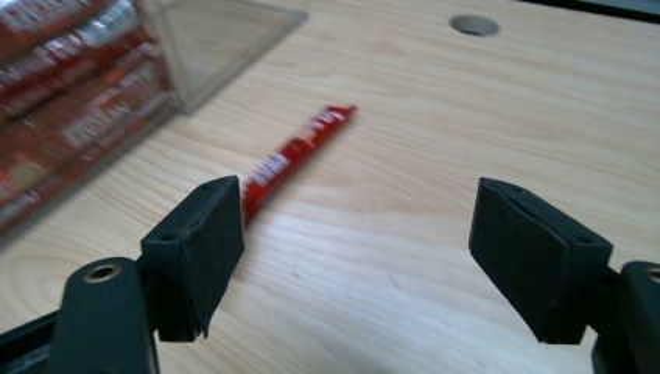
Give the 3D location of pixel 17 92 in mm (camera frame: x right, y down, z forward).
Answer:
(-142, -43, 153)

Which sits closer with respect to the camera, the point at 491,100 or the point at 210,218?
the point at 210,218

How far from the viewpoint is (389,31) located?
330mm

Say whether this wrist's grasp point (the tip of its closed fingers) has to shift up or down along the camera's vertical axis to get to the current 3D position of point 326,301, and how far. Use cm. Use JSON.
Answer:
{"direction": "down", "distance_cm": 4.6}

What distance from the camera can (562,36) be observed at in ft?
1.071

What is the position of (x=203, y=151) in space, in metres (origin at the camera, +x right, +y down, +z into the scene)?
(-0.082, -0.022, 0.219)

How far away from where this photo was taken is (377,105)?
25.2cm

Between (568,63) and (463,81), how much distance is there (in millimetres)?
107

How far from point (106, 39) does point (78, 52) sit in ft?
0.053

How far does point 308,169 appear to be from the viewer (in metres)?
0.209

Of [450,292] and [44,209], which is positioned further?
[44,209]

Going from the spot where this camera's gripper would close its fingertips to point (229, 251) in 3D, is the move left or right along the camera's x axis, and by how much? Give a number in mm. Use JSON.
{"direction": "left", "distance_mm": 35}

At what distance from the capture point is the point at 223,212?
0.084 meters

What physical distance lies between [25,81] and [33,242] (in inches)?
3.18

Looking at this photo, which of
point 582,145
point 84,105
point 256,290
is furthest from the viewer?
point 582,145

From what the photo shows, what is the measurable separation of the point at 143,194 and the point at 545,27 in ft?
1.289

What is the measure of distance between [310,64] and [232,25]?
0.099 meters

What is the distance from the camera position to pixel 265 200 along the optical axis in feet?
0.633

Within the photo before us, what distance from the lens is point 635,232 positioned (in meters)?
0.182

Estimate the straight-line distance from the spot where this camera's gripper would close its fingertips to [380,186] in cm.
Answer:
9.2

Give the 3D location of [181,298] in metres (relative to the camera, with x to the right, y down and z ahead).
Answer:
(-0.030, 0.023, 0.068)

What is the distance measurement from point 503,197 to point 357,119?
0.546 feet

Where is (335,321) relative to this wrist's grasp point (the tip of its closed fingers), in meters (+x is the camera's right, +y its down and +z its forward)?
(-0.006, 0.053, 0.037)

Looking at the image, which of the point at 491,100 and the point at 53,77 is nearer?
the point at 53,77

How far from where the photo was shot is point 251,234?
17.9 centimetres

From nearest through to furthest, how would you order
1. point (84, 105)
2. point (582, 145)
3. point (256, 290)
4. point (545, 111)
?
point (256, 290)
point (84, 105)
point (582, 145)
point (545, 111)

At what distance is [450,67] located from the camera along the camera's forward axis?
28.7 centimetres
